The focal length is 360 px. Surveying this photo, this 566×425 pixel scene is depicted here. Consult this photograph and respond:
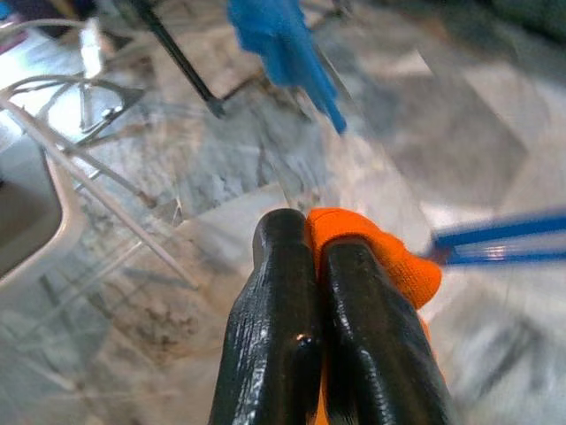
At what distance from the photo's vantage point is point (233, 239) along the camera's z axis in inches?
37.96

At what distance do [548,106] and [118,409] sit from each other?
1.305 metres

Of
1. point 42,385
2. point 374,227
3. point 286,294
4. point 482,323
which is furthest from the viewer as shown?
point 42,385

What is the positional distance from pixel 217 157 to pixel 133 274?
0.421m

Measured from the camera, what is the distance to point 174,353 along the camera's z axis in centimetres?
87.3

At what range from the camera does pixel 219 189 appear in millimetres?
1048

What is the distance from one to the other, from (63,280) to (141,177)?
1.243ft

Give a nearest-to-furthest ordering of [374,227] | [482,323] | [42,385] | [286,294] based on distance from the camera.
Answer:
[286,294] → [374,227] → [482,323] → [42,385]

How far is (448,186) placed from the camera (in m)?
0.880

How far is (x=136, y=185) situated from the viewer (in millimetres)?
1138

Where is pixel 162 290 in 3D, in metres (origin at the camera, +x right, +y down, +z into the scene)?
(-0.328, 0.211, 0.950)

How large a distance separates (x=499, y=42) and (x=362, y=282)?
4.050 ft

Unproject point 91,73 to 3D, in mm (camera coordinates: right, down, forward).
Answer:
(-633, -449, 1161)

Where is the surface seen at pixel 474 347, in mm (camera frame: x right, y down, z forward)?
(385, 277, 722)

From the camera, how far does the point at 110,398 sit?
866 millimetres

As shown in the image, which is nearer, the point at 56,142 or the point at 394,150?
the point at 56,142

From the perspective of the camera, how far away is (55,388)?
0.909 metres

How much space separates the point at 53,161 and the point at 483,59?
44.17 inches

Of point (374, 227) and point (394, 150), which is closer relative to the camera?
point (374, 227)

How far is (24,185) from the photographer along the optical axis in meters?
0.686

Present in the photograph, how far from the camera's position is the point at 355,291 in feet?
0.207

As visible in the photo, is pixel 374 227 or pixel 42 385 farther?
pixel 42 385

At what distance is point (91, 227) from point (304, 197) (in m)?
0.678
